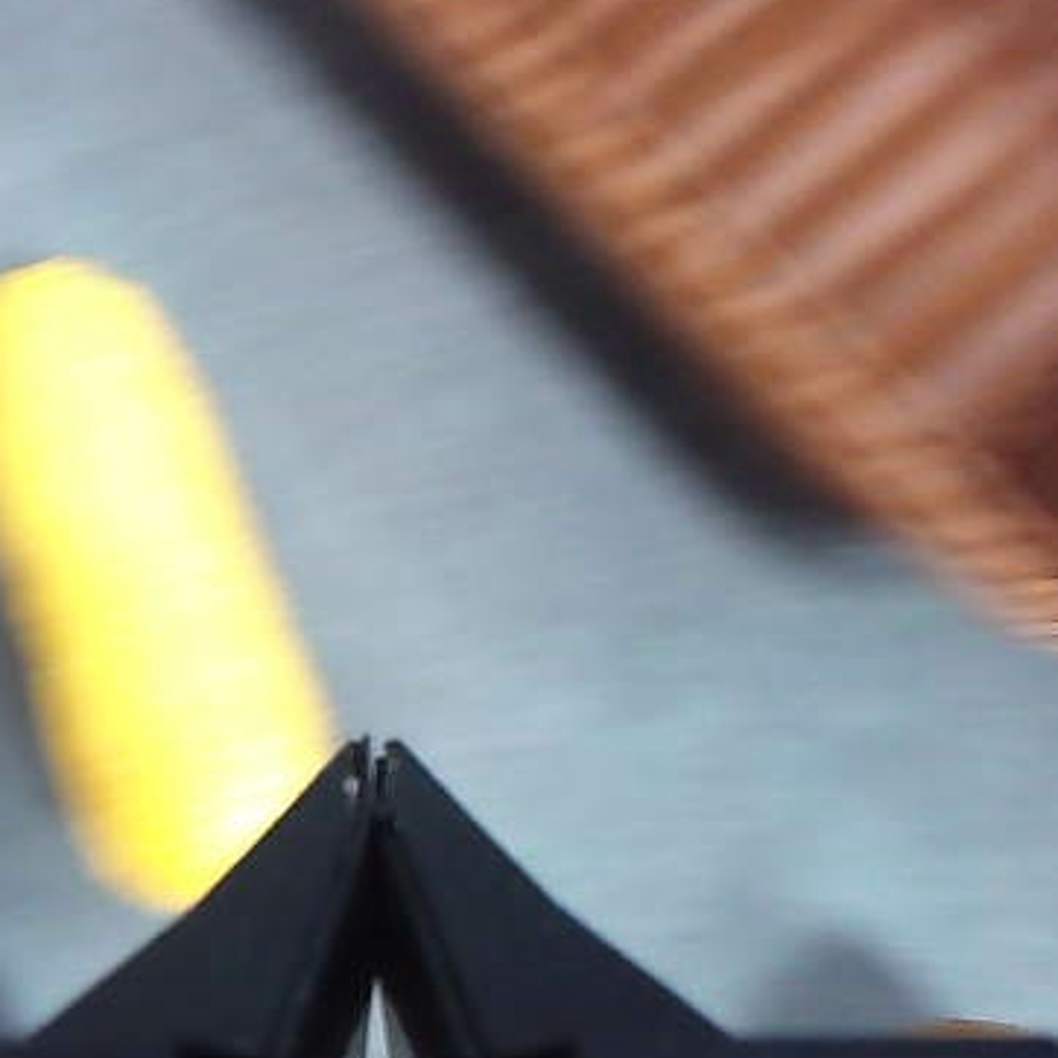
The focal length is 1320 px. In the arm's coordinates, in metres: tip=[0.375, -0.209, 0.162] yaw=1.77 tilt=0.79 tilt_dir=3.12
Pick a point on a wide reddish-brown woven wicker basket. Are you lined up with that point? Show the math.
Wide reddish-brown woven wicker basket: pixel (951, 182)
Where the gripper would land if it went straight down: (218, 941)
Gap right in the image ≈ 0.194 m
Gap up in the image ≈ 0.202 m
Image right, in the arm's axes = (cos(yaw), sin(yaw)) = (cos(1.77), sin(1.77)) = (-0.198, 0.980)
Image up, in the arm's axes = (-sin(yaw), cos(yaw)) = (-0.980, -0.198)
Move = gap right * image right + gap up * image up = 0.194 * (-0.198, 0.980) + 0.202 * (-0.980, -0.198) = (-0.236, 0.150) m
Target = tip + move = (0.375, -0.209) + (-0.236, 0.150) = (0.139, -0.059) m
Length of the move = sqrt((-0.236)^2 + 0.150^2) = 0.280 m
Lined up (within 0.02 m)? 0.280 >= 0.02, so no
